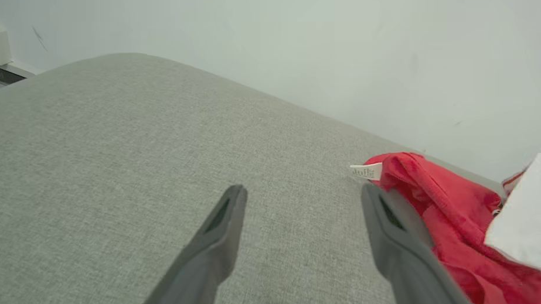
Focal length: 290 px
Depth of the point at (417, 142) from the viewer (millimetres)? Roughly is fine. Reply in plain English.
The point at (417, 142) is at a depth of 617 mm.

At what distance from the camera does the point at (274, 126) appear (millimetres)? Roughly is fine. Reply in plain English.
Looking through the camera, the point at (274, 126) is about 320 mm away.

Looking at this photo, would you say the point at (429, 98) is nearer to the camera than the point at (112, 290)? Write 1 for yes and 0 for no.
0

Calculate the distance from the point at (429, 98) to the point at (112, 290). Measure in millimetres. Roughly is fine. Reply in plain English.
Measured point to point, the point at (429, 98) and the point at (112, 290) are 606 mm apart.

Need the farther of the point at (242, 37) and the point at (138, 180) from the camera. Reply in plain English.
Seen from the camera, of the point at (242, 37) and the point at (138, 180) the further one is the point at (242, 37).

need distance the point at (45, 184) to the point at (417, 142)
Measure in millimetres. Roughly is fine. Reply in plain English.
The distance separating the point at (45, 184) and the point at (417, 142) is roughly 635 mm.

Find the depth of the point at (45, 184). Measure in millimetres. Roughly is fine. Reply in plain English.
From the lens, the point at (45, 184) is about 191 mm away.

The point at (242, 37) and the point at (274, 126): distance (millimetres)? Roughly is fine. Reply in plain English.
The actual distance between the point at (242, 37) and the point at (274, 126) is close to 352 mm.

